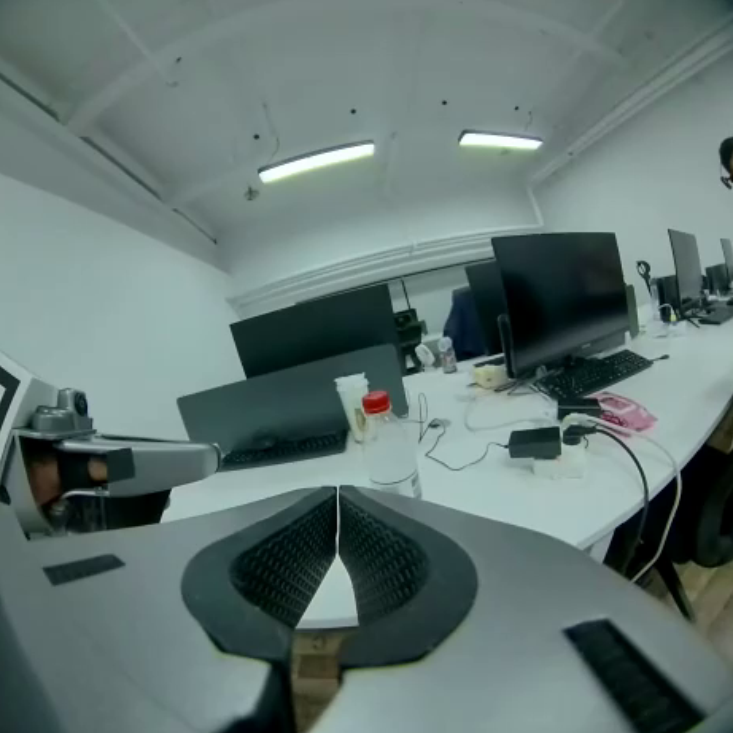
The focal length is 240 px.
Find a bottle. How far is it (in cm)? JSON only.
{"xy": [388, 446], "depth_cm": 26.7}
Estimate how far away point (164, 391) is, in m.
1.749
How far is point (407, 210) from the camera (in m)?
3.063
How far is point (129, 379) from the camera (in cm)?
143.3
